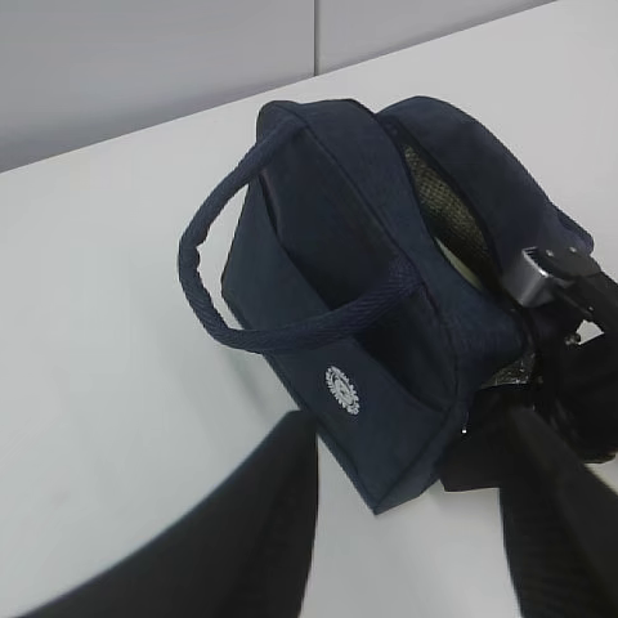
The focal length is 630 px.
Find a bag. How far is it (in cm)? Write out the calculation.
Location: (343, 286)
Endpoints: (258, 138), (488, 381)
Size in the image = √((488 - 258)² + (381 - 138)²) = 335 px
Real size ≈ 16.3 cm
Distance from the camera = focal length × real size / size in the image = 630 × 16.3 / 335 = 30.7 cm
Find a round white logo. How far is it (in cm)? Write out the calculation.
Location: (340, 386)
Endpoints: (327, 368), (358, 412)
Size in the image = √((358 - 327)² + (412 - 368)²) = 54 px
Real size ≈ 3.0 cm
Distance from the camera = focal length × real size / size in the image = 630 × 3.0 / 54 = 35.0 cm
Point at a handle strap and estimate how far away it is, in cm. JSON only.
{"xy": [317, 331], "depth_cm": 29.0}
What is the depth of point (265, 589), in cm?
8.1
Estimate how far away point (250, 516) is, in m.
0.081
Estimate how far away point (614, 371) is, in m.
0.320
